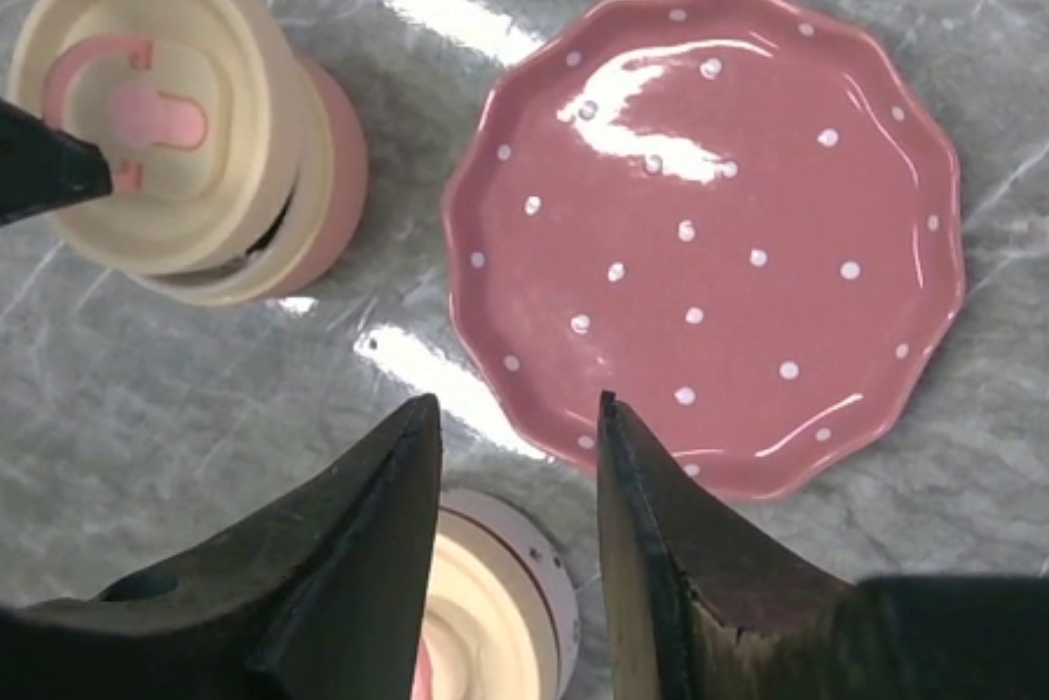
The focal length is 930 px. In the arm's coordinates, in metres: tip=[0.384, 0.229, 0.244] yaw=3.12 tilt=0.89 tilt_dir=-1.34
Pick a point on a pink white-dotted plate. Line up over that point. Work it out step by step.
Pink white-dotted plate: pixel (703, 225)
Spot straight below the gripper: (706, 342)
Offset right in the image: about -0.001 m
Offset up in the image: about 0.046 m
Image right, in the arm's axes = (cos(yaw), sin(yaw)) = (cos(3.12), sin(3.12)) = (-1.000, 0.022)
Image up, in the arm's axes = (-sin(yaw), cos(yaw)) = (-0.022, -1.000)
Move = offset right * image right + offset up * image up = -0.001 * (-1.000, 0.022) + 0.046 * (-0.022, -1.000) = (0.000, -0.046) m
Goal = tip + move = (0.384, 0.229) + (0.000, -0.046) = (0.384, 0.183) m
Length of the move = sqrt(0.000^2 + (-0.046)^2) = 0.046 m
Lined up before the move (within 0.02 m)? 0.046 >= 0.02, so no
